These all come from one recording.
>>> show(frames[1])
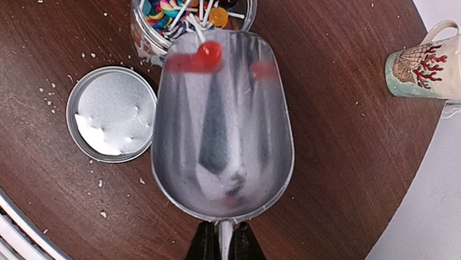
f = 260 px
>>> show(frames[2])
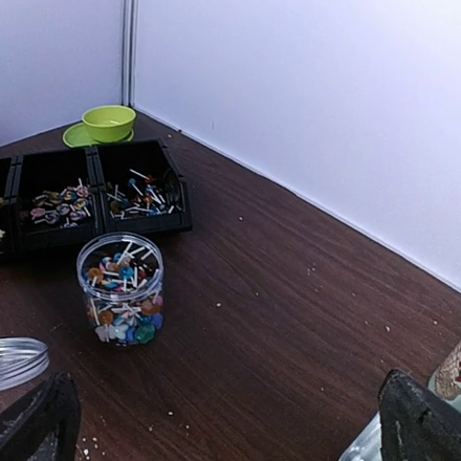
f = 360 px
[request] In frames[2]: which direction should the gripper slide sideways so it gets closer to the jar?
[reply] left
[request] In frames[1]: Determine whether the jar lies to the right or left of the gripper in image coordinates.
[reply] left
